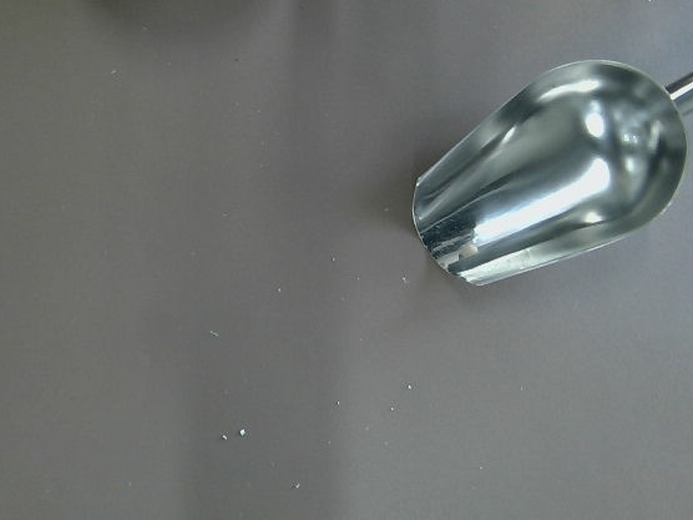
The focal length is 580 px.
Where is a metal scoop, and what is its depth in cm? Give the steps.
Location: (578, 161)
Edge pixels: (558, 67), (618, 238)
Span in the image = sqrt((618 - 558)^2 + (238 - 67)^2) = 181 px
True span: about 9.8 cm
Depth = focal length * true span / span in the image = 580 * 9.8 / 181 = 31.4 cm
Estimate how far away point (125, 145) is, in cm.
35.8
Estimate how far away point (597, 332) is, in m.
0.337
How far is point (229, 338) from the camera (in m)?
0.347
